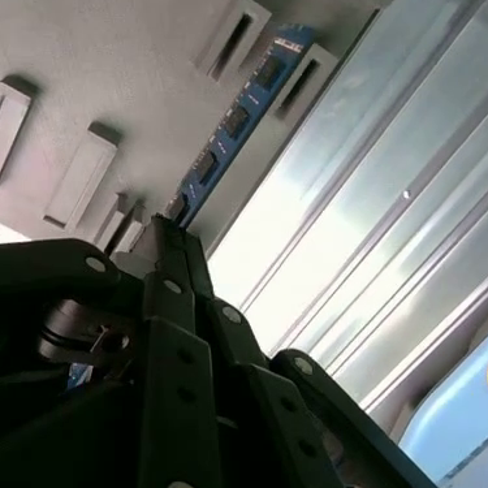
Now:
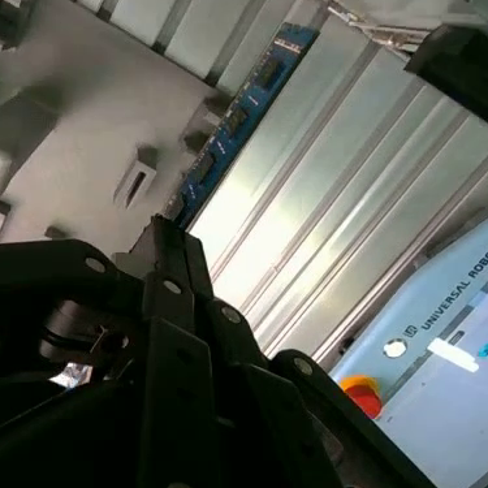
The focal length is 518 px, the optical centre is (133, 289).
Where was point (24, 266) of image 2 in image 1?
on the gripper
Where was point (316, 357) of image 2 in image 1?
[452, 321]
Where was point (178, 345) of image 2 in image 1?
on the gripper
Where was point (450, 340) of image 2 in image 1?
out of view
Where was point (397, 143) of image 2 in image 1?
out of view
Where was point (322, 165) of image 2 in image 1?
out of view
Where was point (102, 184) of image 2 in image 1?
[174, 52]
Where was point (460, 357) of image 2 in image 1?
out of view
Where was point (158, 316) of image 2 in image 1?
on the gripper
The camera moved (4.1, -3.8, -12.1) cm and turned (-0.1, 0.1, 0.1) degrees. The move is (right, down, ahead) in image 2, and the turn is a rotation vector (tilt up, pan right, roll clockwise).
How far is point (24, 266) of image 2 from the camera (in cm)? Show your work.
Same point in image 1: it moves with the camera, so can't triangulate
Depth ≈ 10.3 cm
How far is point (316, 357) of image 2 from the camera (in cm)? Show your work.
Same point in image 1: (452, 321)
Lens distortion: small
With the camera's turn undone = (452, 321) rotated by (0.1, -0.1, -0.1) degrees = (451, 320)
Parallax in x = 451 - 316 = 135 px
Pixels from centre = 451 - 133 = 318 px
Depth = (focal length · move right - pixels from centre · move ahead) / parallax = (518 · 4.1 - 318 · (-12.1)) / 135 = (2123.8 - (-3847.8)) / 135 = 5971.6 / 135 = 44.2 cm
